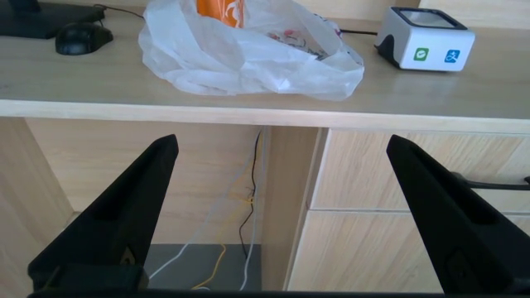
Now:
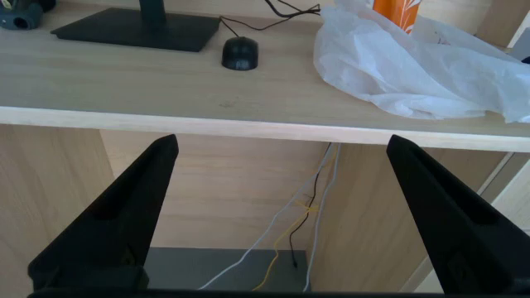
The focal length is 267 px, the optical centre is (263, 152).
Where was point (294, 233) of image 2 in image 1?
[243, 227]
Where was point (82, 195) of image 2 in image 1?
[7, 190]
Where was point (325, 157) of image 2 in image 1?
[256, 147]
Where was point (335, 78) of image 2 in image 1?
[150, 58]
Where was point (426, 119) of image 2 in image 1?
[217, 95]
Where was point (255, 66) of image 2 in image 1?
[92, 51]
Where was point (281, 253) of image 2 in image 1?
[229, 247]
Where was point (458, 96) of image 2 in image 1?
[231, 69]
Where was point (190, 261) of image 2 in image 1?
hidden
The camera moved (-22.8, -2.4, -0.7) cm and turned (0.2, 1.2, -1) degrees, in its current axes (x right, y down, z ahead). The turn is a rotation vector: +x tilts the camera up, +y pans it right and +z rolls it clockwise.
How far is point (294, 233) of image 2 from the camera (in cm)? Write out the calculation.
Same point in image 1: (243, 227)
Lens distortion: small
With the camera's turn undone = (243, 227) rotated by (-0.2, -1.2, 1) degrees = (236, 228)
Shift in x = 236 - 294 = -58 px
Pixels from centre = 236 - 263 = -27 px
Depth = (focal length × move right - pixels from centre × move ahead) / shift = (267 × (-22.8) - (-27) × (-0.7)) / (-58) = (-6087.6 - 18.9) / (-58) = -6106.5 / (-58) = 105.3 cm
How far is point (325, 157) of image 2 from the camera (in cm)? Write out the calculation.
Same point in image 1: (256, 147)
Lens distortion: small
With the camera's turn undone = (256, 147) rotated by (-0.2, -1.2, 1) degrees = (250, 148)
Shift in x = 250 - 325 = -75 px
Pixels from centre = 250 - 263 = -13 px
Depth = (focal length × move right - pixels from centre × move ahead) / shift = (267 × (-22.8) - (-13) × (-0.7)) / (-75) = (-6087.6 - 9.1) / (-75) = -6096.7 / (-75) = 81.3 cm
